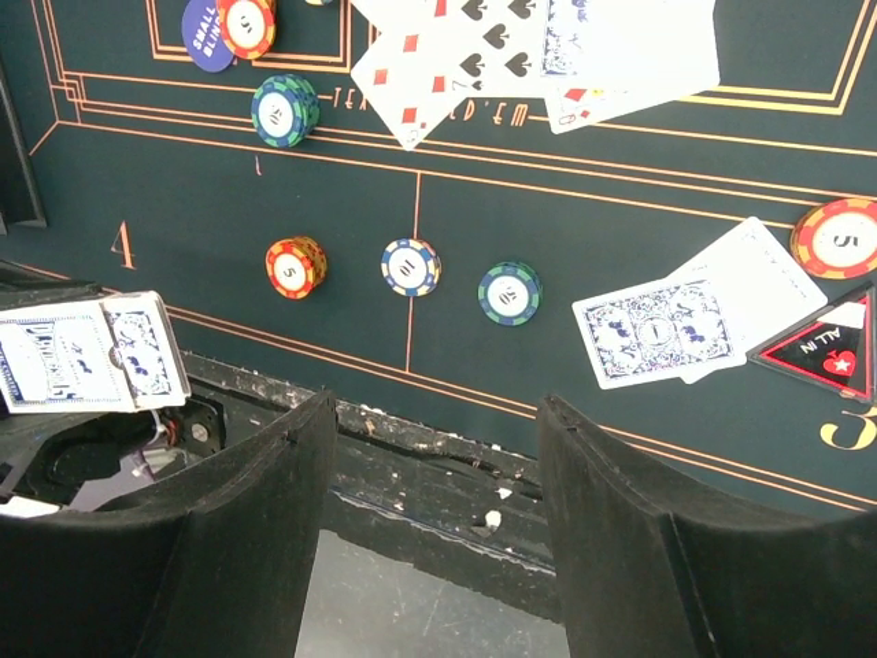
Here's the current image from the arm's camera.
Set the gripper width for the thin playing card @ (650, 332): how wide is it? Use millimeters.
That'd be about 83 mm.
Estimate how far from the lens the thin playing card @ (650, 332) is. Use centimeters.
It's 33.2 cm away.
